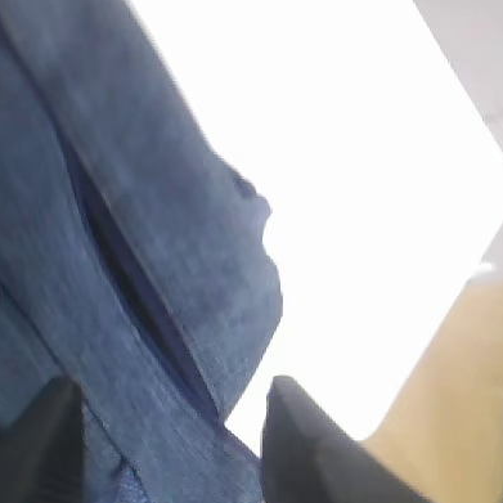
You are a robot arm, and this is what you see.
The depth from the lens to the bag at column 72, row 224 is 18.6 centimeters.
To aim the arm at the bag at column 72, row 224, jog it 2.9 centimeters to the left and 1.4 centimeters up.
